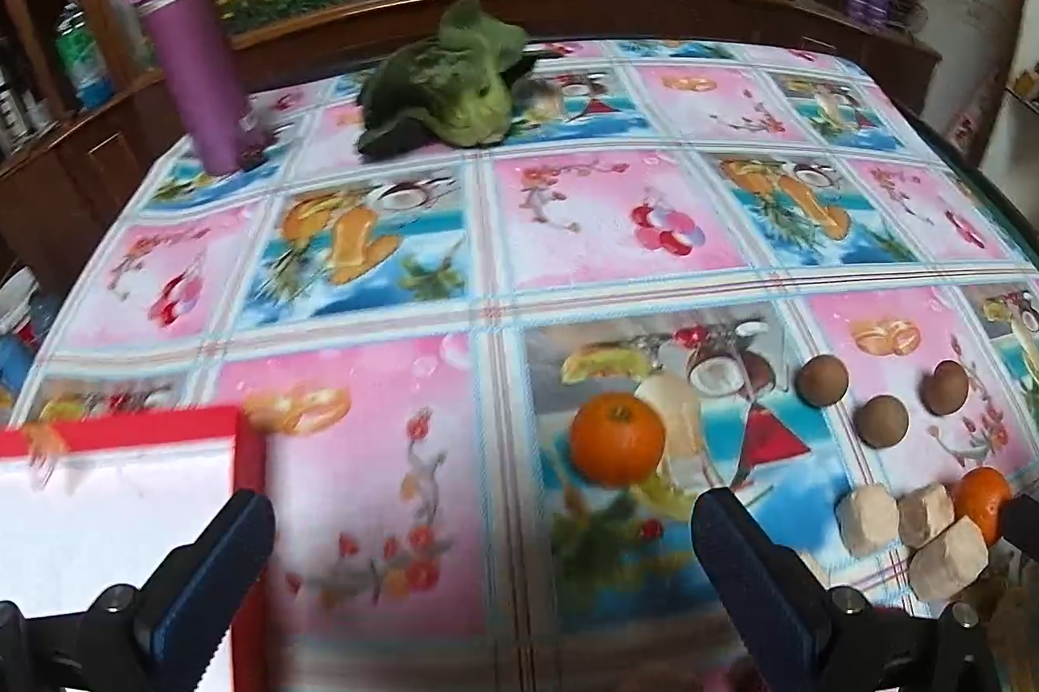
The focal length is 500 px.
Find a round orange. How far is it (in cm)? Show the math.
Position in the image: (618, 435)
Endpoints: (617, 393), (617, 486)
Size in the image = 486 - 393 = 93 px
Physical size: about 3.0 cm
Distance = focal length * physical size / size in the image = 500 * 3.0 / 93 = 16.1 cm
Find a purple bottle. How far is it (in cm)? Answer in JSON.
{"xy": [220, 119], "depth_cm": 31.9}
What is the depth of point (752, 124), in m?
0.32
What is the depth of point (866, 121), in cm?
33.0
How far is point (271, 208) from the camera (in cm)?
30.0
